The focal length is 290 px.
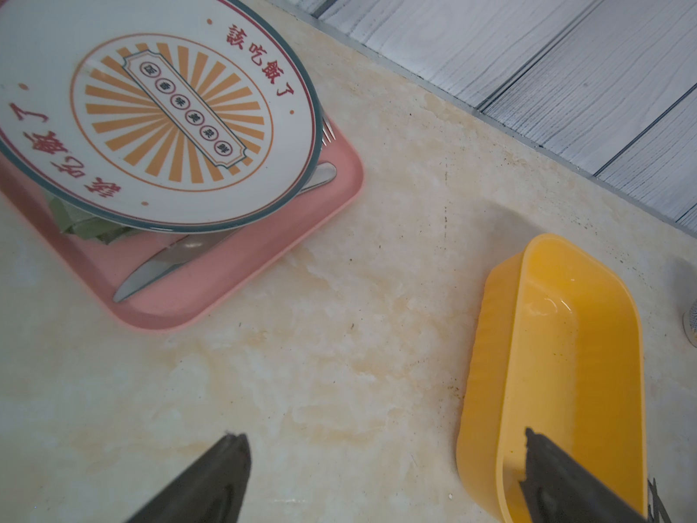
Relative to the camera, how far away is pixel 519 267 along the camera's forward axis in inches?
9.65

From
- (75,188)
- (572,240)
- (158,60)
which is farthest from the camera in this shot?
(572,240)

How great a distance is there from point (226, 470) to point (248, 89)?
26.0 centimetres

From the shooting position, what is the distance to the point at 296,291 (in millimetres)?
240

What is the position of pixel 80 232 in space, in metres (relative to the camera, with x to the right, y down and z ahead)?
(-0.159, -0.016, 0.190)

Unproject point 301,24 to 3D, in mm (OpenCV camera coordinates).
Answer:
(-48, -234, 324)

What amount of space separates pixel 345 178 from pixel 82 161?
7.22 inches

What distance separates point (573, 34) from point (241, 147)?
379 millimetres

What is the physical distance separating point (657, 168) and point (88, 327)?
708 millimetres

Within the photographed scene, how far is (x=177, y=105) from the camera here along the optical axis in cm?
23.5

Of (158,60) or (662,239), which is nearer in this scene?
(158,60)

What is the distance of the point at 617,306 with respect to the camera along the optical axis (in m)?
0.283

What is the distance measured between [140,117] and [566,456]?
290 mm

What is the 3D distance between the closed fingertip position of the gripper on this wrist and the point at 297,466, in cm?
14.8

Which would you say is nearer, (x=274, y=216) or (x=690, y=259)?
(x=274, y=216)

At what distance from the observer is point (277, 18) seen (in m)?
0.313

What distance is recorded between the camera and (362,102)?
12.66 inches

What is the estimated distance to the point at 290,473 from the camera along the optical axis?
205 millimetres

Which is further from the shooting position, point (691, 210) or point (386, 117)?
point (691, 210)

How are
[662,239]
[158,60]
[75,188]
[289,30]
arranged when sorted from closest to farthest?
[75,188], [158,60], [289,30], [662,239]

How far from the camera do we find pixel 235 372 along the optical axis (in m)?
0.212

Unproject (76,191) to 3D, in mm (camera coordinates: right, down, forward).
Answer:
(-155, -37, 184)

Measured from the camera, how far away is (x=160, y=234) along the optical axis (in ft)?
0.719

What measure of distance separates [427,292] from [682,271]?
0.536 metres

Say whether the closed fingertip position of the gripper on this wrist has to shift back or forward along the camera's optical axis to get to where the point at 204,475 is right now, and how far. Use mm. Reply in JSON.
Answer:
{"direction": "back", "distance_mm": 20}

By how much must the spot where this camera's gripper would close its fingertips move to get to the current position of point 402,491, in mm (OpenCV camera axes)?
(35, 117, 130)

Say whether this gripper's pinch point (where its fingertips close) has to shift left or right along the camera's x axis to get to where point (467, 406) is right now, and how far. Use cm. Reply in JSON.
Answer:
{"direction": "right", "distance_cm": 9.5}
